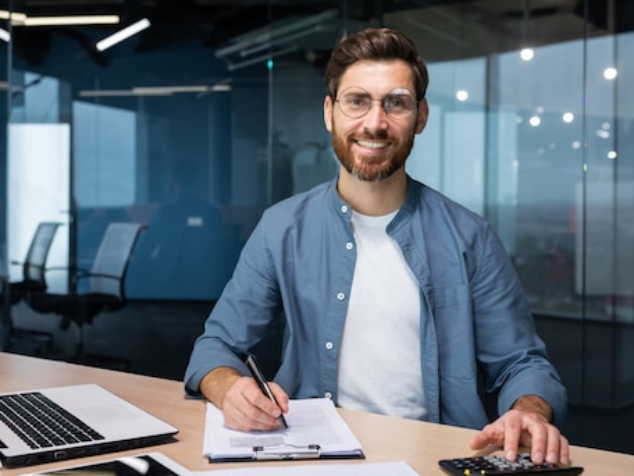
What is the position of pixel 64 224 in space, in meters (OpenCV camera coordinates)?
(-1.54, -0.08, 5.13)

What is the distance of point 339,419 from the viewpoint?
154 cm

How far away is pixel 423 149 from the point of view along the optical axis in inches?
177

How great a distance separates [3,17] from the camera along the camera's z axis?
4.99 metres

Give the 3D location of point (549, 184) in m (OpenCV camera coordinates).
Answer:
(1.13, -0.26, 4.19)

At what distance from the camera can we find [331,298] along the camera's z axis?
1983 millimetres

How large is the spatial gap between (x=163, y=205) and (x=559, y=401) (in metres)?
3.79

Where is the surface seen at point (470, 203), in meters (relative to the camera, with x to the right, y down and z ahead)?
(0.78, -0.17, 4.39)

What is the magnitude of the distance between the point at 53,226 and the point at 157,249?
2.10ft

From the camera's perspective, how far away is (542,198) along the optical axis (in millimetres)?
4218

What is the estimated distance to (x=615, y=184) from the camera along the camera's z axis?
13.5 feet

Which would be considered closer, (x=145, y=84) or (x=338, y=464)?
(x=338, y=464)

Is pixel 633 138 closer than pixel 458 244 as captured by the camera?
No

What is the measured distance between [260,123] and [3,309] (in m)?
1.89

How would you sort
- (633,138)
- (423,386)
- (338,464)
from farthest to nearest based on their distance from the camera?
(633,138) → (423,386) → (338,464)

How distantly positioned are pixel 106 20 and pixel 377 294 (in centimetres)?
378

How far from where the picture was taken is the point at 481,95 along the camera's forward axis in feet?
14.3

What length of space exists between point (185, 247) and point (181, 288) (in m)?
0.26

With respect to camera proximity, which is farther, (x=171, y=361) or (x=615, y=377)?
(x=171, y=361)

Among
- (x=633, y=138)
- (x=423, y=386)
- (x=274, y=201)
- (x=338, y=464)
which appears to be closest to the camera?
(x=338, y=464)

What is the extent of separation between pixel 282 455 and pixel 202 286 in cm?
387

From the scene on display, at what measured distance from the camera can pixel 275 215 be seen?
212cm

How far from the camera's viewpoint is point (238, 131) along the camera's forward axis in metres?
5.04
